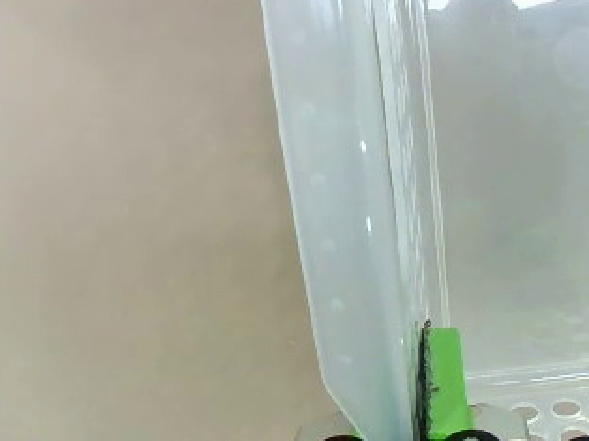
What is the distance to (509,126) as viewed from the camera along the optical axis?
18.9cm

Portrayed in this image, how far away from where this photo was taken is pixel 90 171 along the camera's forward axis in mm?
213

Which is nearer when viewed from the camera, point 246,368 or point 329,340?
point 329,340

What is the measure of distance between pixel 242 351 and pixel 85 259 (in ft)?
0.20

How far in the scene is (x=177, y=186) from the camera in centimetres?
20.7

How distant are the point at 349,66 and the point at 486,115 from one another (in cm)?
11.6

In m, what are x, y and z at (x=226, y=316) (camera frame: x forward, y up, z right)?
(0.222, -0.031, -0.023)

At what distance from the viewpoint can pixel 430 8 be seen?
0.18m

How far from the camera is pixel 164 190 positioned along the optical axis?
0.685ft

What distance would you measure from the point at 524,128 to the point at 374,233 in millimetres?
112

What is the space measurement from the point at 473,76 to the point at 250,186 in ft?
0.24

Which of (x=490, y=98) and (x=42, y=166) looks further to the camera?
(x=42, y=166)

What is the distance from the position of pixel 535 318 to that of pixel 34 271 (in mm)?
174

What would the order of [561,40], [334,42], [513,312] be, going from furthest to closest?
1. [513,312]
2. [561,40]
3. [334,42]

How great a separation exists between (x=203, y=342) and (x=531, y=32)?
5.71 inches

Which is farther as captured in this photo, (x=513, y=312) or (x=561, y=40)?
(x=513, y=312)

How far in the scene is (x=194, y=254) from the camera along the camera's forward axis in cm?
21.5

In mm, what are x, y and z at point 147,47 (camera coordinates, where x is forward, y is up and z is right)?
(191, 49, -44)

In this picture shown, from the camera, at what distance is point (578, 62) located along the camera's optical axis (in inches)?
7.00

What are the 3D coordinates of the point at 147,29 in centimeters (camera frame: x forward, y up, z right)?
(18.9, 5.4, -4.4)

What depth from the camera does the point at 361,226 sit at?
0.09 metres

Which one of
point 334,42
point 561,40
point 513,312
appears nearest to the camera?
point 334,42

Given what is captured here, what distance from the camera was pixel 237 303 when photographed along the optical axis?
219mm
